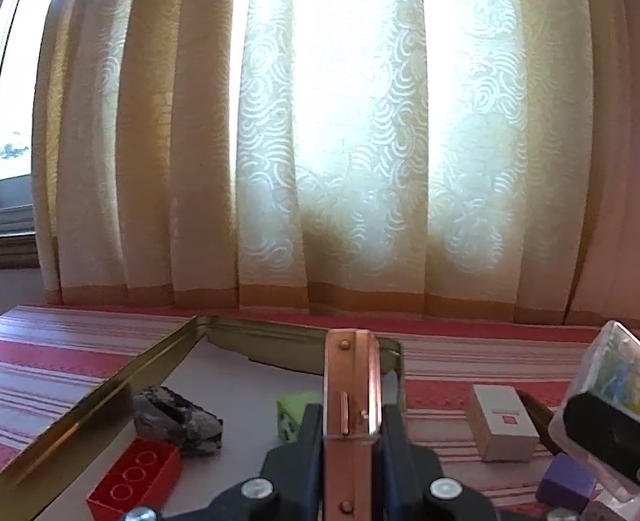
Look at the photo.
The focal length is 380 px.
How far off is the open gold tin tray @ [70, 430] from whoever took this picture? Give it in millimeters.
177 millimetres
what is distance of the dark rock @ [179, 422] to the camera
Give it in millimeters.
208 millimetres
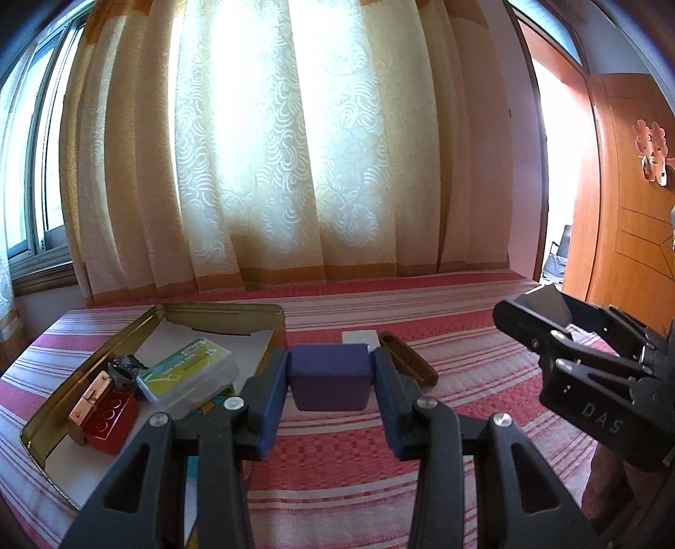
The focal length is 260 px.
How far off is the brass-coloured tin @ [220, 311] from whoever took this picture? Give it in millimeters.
313 millimetres
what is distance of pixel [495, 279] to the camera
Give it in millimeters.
525 millimetres
